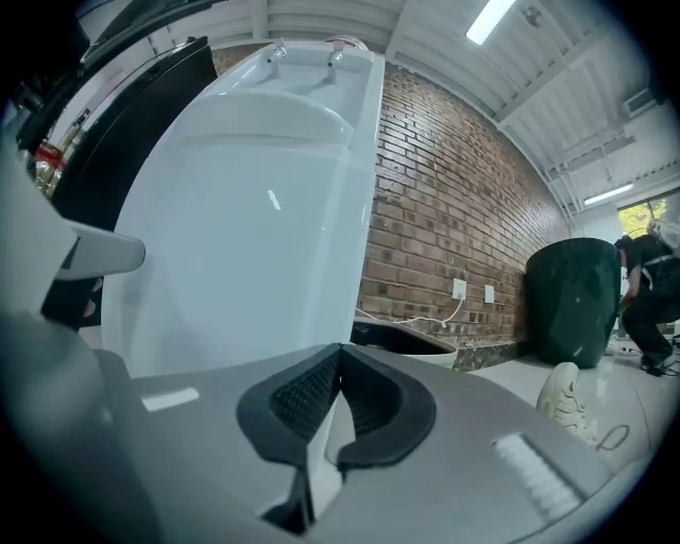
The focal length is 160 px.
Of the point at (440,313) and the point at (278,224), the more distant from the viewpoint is the point at (440,313).
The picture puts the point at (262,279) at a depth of 135 millimetres.
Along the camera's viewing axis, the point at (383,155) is 626 millimetres out.
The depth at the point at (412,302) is 577 millimetres.
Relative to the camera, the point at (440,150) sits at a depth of 716 millimetres.
